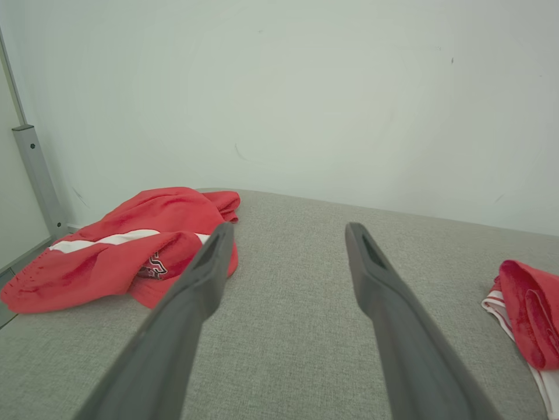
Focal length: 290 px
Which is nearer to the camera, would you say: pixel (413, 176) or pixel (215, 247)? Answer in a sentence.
It looks like pixel (215, 247) is nearer.
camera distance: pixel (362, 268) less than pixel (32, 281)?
Yes.
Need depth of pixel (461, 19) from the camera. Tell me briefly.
0.452 meters from the camera.
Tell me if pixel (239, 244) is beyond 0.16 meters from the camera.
Yes.
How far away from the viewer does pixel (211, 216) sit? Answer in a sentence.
I'd say 0.340 meters.
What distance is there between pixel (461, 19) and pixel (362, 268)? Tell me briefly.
Approximately 0.568 meters.
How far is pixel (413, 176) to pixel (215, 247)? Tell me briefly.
About 0.559 meters.
